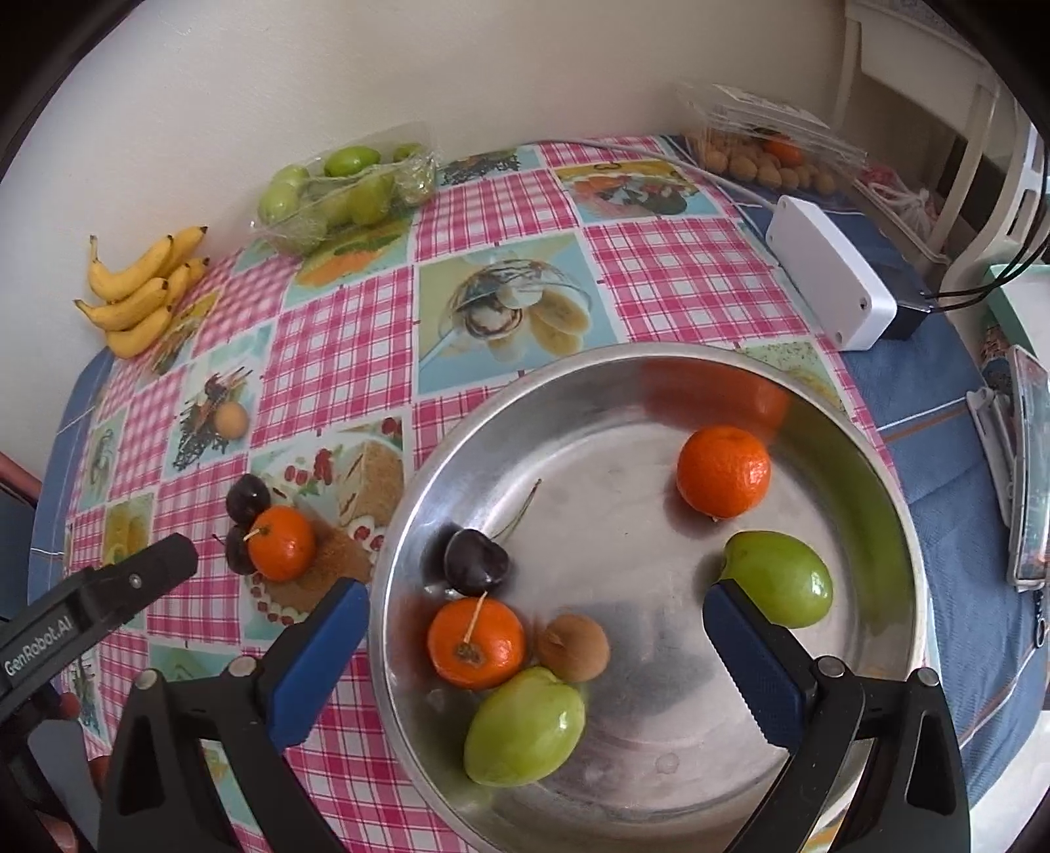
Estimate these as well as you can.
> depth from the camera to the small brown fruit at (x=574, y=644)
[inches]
5.3 inches or so.
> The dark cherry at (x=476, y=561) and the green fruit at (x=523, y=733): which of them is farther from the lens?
The dark cherry is more distant.
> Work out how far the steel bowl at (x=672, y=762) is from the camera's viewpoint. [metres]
Estimated at 0.128 metres.
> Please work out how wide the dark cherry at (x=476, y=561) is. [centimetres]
That'd be about 2.7 centimetres.
